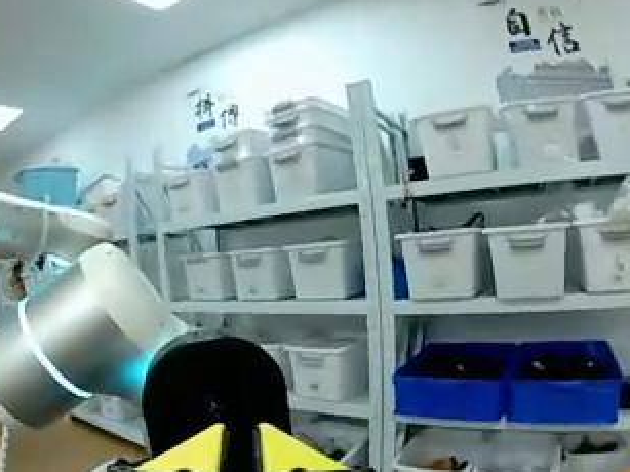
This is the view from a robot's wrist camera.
Estimate depth: the point at 89,417. [m] Number only.
=> 2.61
Checking: how far is the point at 200,241 from my camera right now, in m? Number only.
=> 2.58
Find the distance between the point at 276,276 and the camera. [m] Number only.
=> 1.90
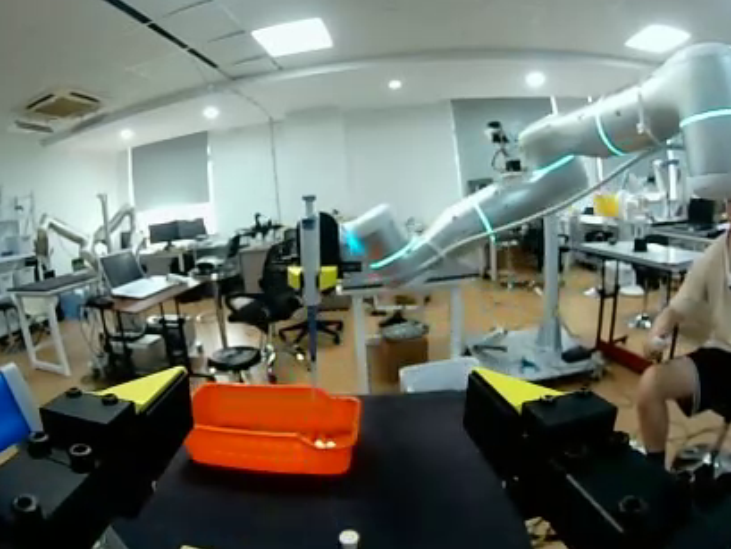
Estimate depth: the point at 397,532. [m] Number only.
=> 0.40
Checking: how far is the point at 254,274 from my camera right now, in m? Number only.
=> 3.82
Find the distance between the point at 226,363 and the camera. [m] Number only.
=> 1.94
